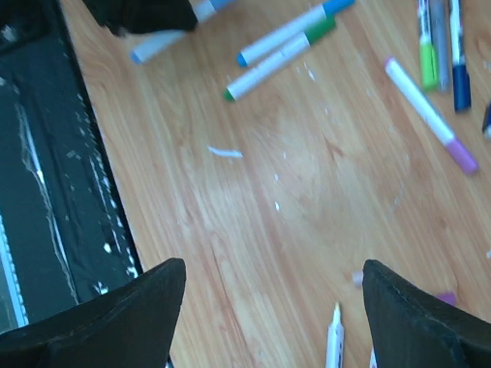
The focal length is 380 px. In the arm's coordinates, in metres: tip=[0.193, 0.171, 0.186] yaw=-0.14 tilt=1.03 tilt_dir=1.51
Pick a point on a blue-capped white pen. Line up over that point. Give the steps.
Blue-capped white pen: at (326, 11)
Spot straight below the gripper: (307, 275)
Offset right in the picture ≈ 0.021 m
Offset up in the picture ≈ 0.240 m
Picture right, in the arm's axes = (cos(yaw), sin(yaw)) = (cos(-0.14), sin(-0.14)) = (0.990, -0.140)
Picture up, in the arm's axes = (-sin(yaw), cos(yaw)) = (0.140, 0.990)
Move = offset right × picture right + offset up × picture up = 0.021 × (0.990, -0.140) + 0.240 × (0.140, 0.990) = (0.054, 0.235) m
New position = tip + move = (0.193, 0.171) + (0.054, 0.235) = (0.247, 0.406) m
Distance to move = √(0.054² + 0.235²) = 0.241 m
Lined up to begin with (within 0.02 m)? 0.241 ≥ 0.02, so no
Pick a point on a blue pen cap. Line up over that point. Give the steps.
Blue pen cap: at (462, 98)
Spot straight below the gripper: (307, 275)
Offset right in the picture ≈ 0.132 m
Offset up in the picture ≈ 0.146 m
Picture right, in the arm's axes = (cos(yaw), sin(yaw)) = (cos(-0.14), sin(-0.14)) = (0.990, -0.140)
Picture up, in the arm's axes = (-sin(yaw), cos(yaw)) = (0.140, 0.990)
Move = offset right × picture right + offset up × picture up = 0.132 × (0.990, -0.140) + 0.146 × (0.140, 0.990) = (0.151, 0.126) m
New position = tip + move = (0.193, 0.171) + (0.151, 0.126) = (0.344, 0.297) m
Distance to move = √(0.151² + 0.126²) = 0.197 m
Lined up to begin with (within 0.02 m)? 0.197 ≥ 0.02, so no
